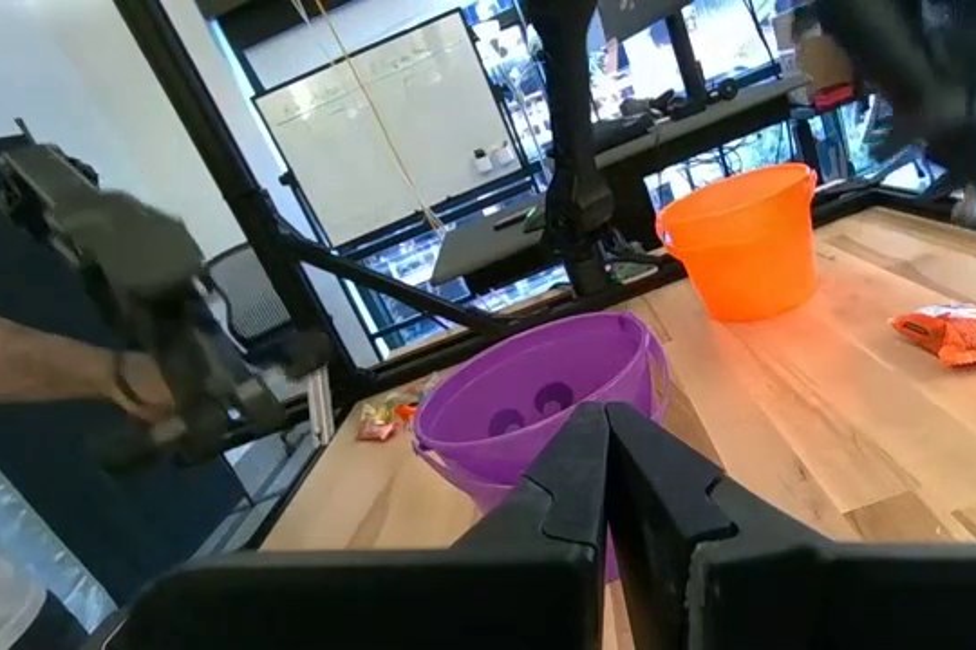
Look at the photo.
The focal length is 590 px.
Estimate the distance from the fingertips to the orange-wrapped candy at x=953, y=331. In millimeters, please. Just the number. 374
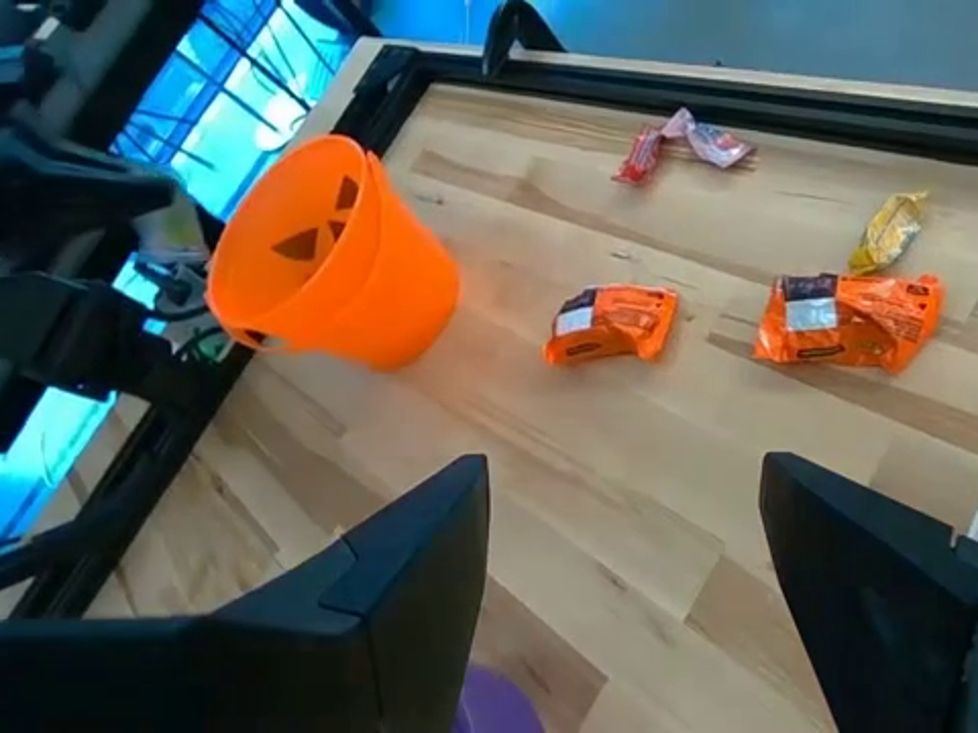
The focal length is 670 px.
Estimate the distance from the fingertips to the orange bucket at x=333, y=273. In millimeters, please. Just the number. 336
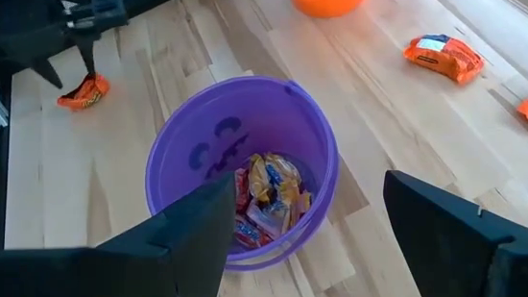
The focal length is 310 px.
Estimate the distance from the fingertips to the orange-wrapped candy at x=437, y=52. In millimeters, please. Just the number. 307
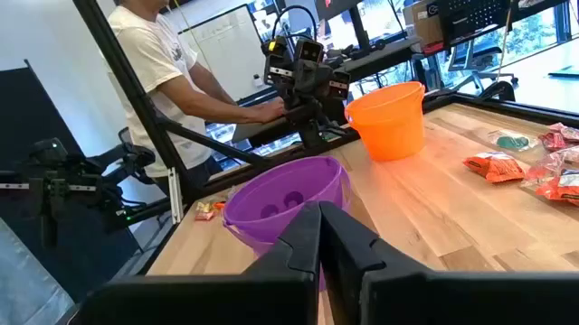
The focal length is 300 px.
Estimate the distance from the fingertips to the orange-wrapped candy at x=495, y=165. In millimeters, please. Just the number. 375
